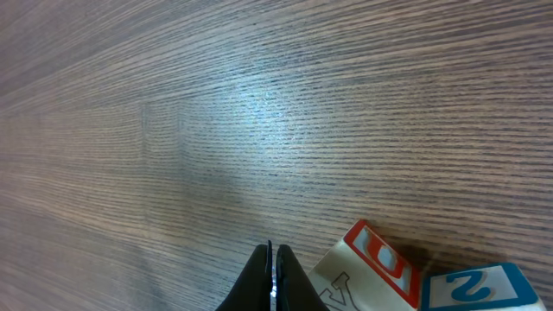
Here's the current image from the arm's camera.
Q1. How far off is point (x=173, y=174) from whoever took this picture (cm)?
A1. 17.8

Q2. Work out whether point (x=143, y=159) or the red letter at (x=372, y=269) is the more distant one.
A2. point (x=143, y=159)

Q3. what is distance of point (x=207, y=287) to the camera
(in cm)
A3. 16.7

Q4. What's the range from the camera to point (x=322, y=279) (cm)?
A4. 9.7

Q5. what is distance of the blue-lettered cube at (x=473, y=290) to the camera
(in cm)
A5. 8.5

